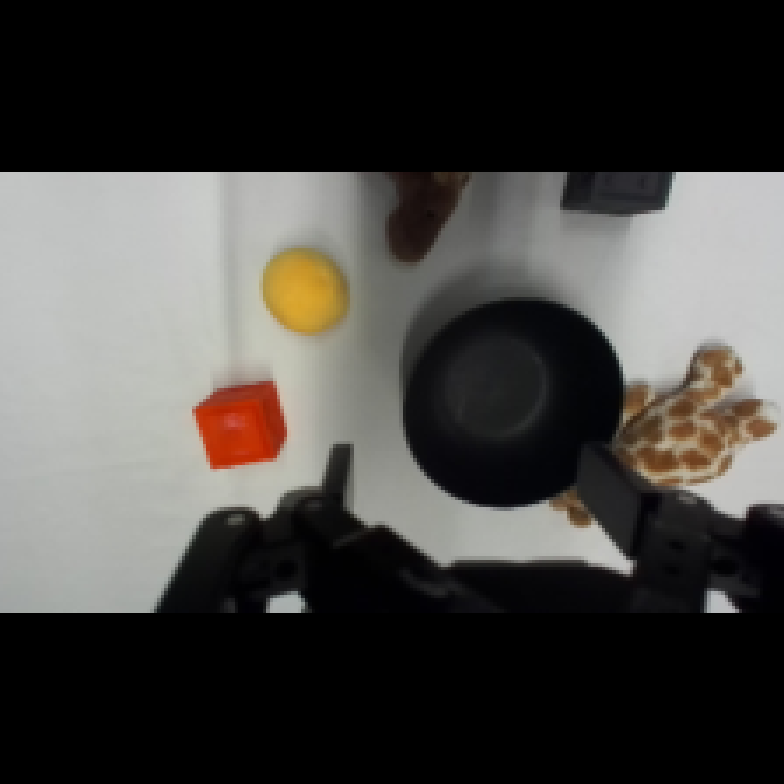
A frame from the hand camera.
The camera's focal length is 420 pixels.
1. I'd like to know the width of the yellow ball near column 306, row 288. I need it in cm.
6.2 centimeters
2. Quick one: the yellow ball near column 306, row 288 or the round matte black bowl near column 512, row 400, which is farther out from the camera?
the round matte black bowl
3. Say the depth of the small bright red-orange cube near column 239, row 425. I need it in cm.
34.4 centimeters
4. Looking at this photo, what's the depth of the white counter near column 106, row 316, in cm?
36.7 centimeters
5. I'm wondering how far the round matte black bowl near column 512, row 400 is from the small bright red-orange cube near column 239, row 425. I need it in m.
0.241 meters
